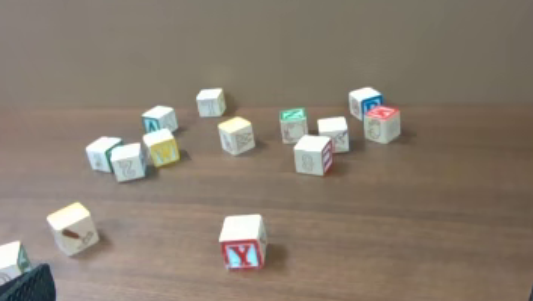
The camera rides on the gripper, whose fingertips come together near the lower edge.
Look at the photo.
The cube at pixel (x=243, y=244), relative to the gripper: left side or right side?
left
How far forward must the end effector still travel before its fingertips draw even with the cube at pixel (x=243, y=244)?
9.0 in
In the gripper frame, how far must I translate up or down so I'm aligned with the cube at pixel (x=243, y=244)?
down 6.9 in
